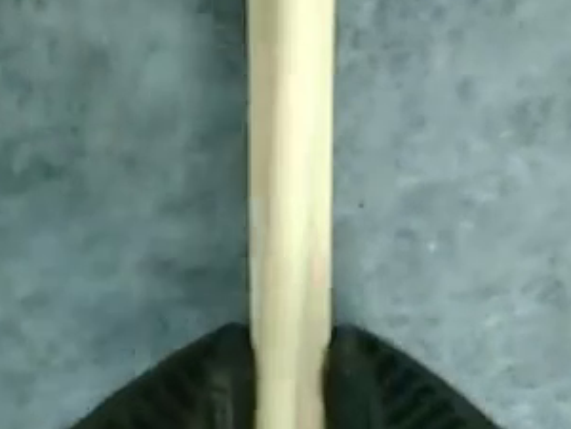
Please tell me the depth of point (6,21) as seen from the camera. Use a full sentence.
Looking through the camera, point (6,21) is about 4 in away.

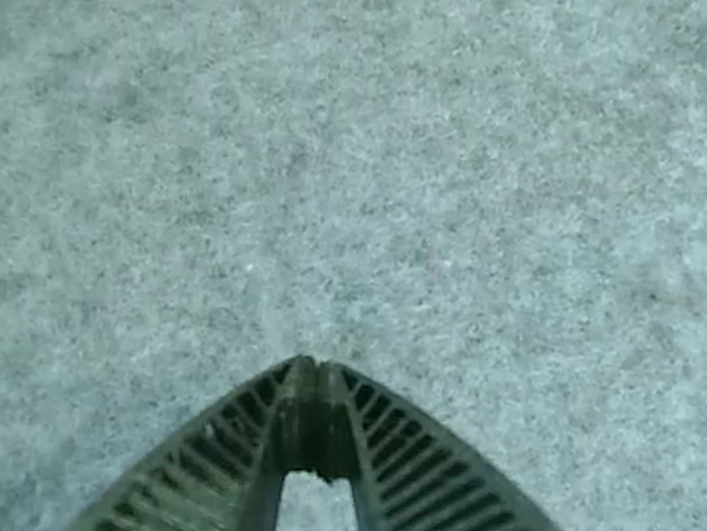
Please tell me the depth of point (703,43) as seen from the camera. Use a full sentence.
Looking through the camera, point (703,43) is about 8 in away.

